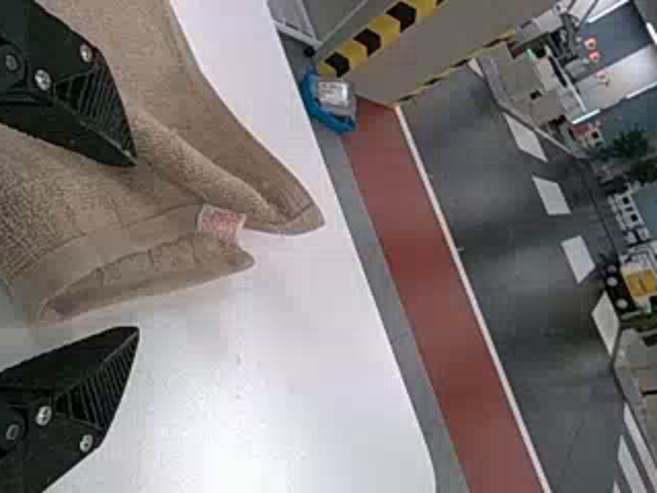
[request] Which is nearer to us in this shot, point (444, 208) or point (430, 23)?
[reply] point (430, 23)
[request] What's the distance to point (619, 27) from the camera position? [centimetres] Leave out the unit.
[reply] 1138
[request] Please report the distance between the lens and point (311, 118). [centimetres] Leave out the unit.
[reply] 206
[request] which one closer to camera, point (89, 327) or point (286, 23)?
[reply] point (89, 327)
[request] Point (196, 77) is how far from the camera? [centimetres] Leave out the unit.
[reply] 28
